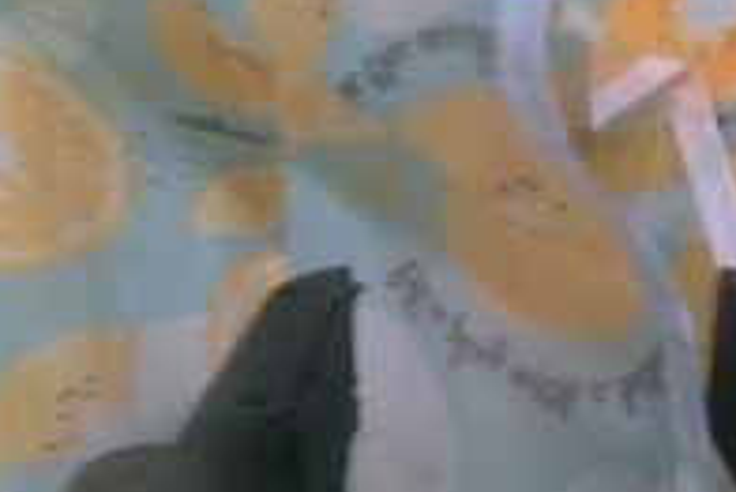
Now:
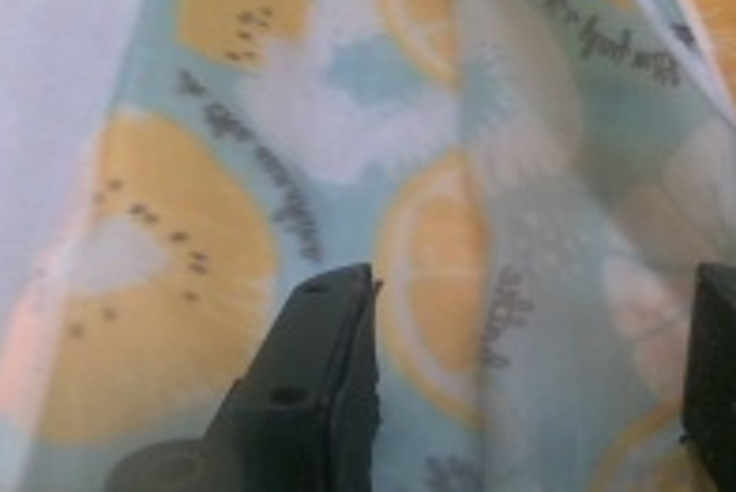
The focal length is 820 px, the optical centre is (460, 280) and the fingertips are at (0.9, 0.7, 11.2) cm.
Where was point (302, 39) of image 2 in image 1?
[130, 401]
